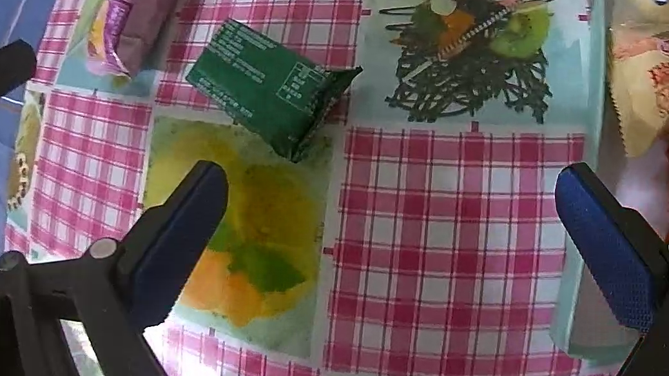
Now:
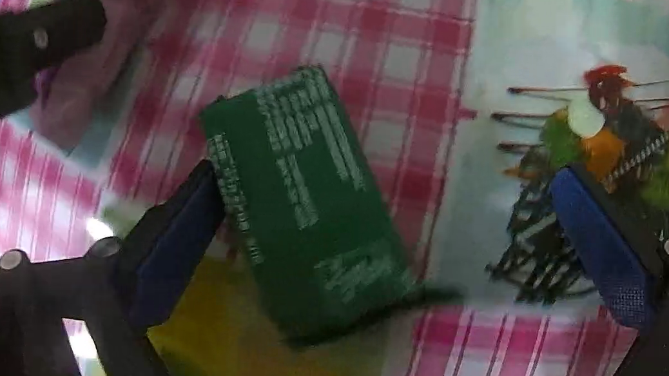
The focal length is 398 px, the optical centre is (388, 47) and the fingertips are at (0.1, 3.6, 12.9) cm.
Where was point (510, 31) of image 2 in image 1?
out of view
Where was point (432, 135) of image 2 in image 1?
[346, 28]
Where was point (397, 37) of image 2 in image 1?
out of view
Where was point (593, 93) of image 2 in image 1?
out of view
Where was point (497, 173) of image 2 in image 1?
[386, 43]
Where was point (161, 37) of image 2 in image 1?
[184, 8]
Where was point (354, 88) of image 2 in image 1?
[299, 10]
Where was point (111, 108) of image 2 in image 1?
[154, 57]
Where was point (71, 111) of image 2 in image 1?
[132, 55]
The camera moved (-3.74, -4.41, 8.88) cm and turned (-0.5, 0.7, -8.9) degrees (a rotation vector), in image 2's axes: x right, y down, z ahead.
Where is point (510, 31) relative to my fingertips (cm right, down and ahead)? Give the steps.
Same point in image 1: out of view, so can't triangulate
Estimated depth ≈ 13.5 cm
Right of the camera ≈ 4.3 cm
Down from the camera ≈ -0.6 cm
From the fingertips = (right, down, depth) − fingertips = (4.3, -0.6, 13.5) − (0.1, 3.6, 12.9) = (4.2, -4.2, 0.6) cm
Between the fingers? no
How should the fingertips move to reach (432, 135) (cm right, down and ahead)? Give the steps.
Same point in image 1: (346, 28)
Lens distortion: small
Corrected for the turn = (346, 28) rotated by (0.5, -0.7, 8.9) degrees = (345, 18)
Shift in y = 18 − 135 = -117 px
Pixels from centre = 18 − 47 = -29 px
Depth = (focal length × move down − pixels from centre × move ahead) ÷ shift = (398 × (-4.41) − (-29) × 8.88) ÷ (-117) = (-1755.18 − (-257.52)) ÷ (-117) = -1497.66 ÷ (-117) = 12.8 cm
Right of the camera = (x − centre x) × depth ÷ focal length = (432 − 388) × 12.8 ÷ 398 = 1.4 cm
Down from the camera = (y − centre y) × depth ÷ focal length = (135 − 47) × 12.8 ÷ 398 = 2.8 cm
From the fingertips = (right, down, depth) − fingertips = (1.4, 2.8, 12.8) − (0.1, 3.6, 12.9) = (1.3, -0.8, -0.1) cm
Between the fingers? yes
